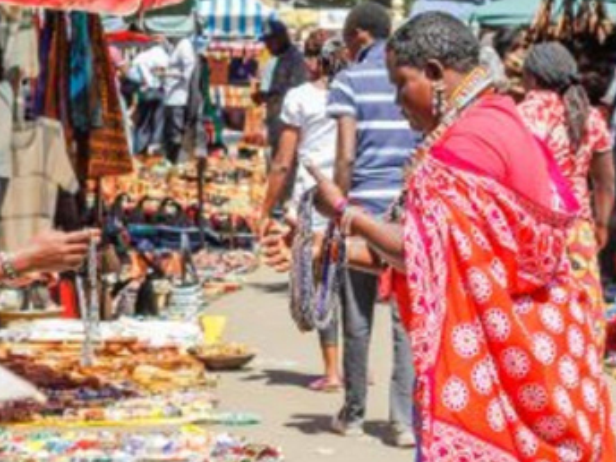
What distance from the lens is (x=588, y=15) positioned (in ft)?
60.9

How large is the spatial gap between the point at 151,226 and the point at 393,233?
13.9 metres

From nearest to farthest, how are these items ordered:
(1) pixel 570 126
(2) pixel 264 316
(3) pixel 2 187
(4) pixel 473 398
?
(4) pixel 473 398, (1) pixel 570 126, (3) pixel 2 187, (2) pixel 264 316

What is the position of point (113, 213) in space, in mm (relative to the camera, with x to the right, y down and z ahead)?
(-1422, -125, 15974)

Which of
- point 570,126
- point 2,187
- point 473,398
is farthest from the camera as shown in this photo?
point 2,187

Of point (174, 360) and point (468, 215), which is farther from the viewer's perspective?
point (174, 360)

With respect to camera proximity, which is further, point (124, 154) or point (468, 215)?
point (124, 154)

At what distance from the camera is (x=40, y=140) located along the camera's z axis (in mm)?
12078

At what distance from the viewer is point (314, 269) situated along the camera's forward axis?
7063mm

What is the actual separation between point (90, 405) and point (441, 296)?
249 inches

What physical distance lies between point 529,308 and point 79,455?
513cm

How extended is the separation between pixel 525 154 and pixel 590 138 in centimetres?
506

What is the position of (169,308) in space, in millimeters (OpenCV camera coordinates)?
(-934, 524, 14699)

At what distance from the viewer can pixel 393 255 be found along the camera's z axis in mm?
5428

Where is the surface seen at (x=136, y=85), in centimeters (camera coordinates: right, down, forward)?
(-217, -185, 2767)

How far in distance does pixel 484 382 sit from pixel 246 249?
15453 millimetres

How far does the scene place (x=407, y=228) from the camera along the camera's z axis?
5203 millimetres

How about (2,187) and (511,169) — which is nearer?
(511,169)

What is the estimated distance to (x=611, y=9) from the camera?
85.0ft

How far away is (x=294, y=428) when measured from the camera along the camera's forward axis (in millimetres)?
10779

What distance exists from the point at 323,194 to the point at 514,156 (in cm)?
132

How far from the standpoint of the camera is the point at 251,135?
110 ft

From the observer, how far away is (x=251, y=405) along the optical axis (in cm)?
1153
